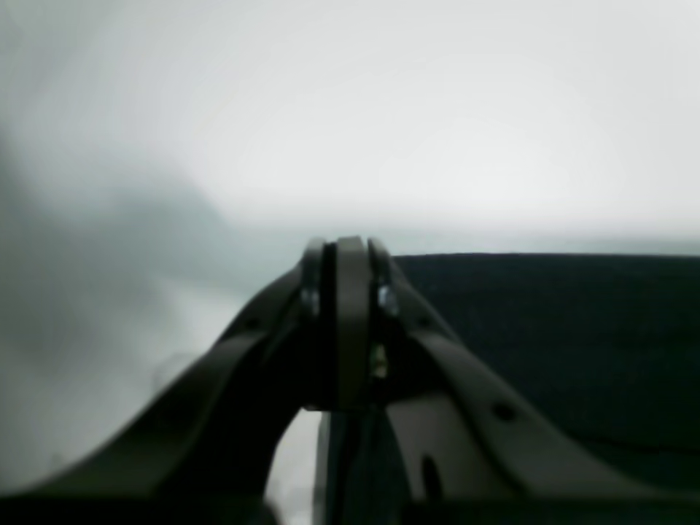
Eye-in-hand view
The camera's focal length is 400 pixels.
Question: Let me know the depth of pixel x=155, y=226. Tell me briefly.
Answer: Depth: 22.0 cm.

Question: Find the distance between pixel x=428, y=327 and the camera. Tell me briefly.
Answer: Approximately 8.6 cm.

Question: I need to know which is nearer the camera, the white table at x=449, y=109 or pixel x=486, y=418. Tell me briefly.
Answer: Going with pixel x=486, y=418.

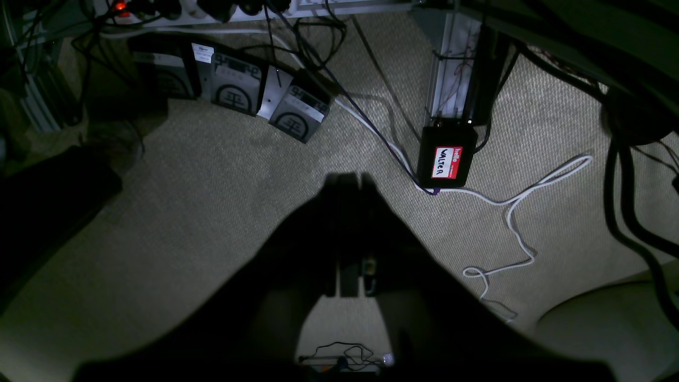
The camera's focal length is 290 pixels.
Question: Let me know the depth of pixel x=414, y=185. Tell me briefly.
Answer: Depth: 58.2 cm.

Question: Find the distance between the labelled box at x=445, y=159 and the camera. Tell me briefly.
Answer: Approximately 49.3 cm.

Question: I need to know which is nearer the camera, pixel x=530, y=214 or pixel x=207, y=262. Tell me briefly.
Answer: Going with pixel x=530, y=214.

